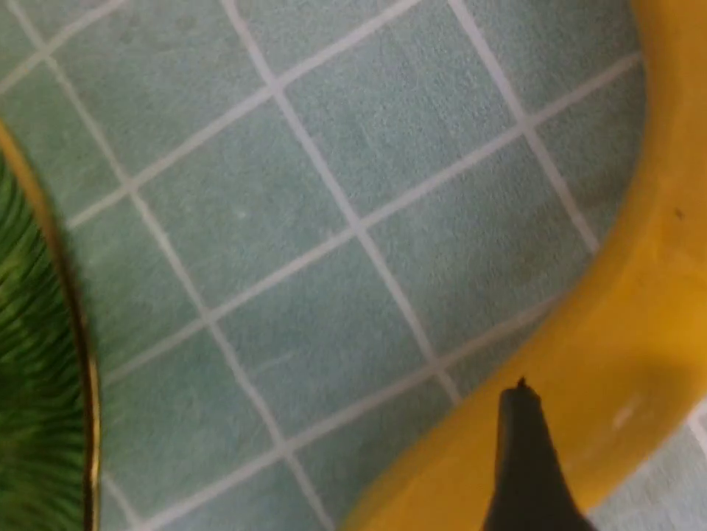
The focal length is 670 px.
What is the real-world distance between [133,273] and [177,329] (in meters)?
0.02

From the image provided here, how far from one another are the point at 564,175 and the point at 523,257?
2.2cm

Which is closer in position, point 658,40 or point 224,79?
point 658,40

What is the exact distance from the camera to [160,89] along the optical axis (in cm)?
18.2

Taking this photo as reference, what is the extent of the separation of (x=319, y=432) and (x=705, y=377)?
9.8cm

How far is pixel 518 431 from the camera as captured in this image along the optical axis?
95 mm

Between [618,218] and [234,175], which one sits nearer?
[618,218]

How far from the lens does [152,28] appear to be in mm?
181

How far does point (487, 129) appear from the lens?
0.17m

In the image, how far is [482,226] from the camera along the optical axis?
0.555ft

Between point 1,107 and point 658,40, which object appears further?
point 1,107

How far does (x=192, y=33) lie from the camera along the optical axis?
17.9 centimetres

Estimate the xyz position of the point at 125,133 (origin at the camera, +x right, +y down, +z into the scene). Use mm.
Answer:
(-62, -36, 185)

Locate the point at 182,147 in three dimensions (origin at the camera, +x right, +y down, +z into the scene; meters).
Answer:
(-0.046, -0.032, 0.183)

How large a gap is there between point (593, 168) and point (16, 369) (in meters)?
0.17

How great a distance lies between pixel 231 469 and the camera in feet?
0.62

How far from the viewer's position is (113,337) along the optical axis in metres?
0.19

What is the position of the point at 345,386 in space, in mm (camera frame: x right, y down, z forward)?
(-2, 33, 181)

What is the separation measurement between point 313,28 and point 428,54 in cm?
3.0

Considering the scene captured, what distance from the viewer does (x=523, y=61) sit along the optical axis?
0.535 ft

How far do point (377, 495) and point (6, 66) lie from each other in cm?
15.3
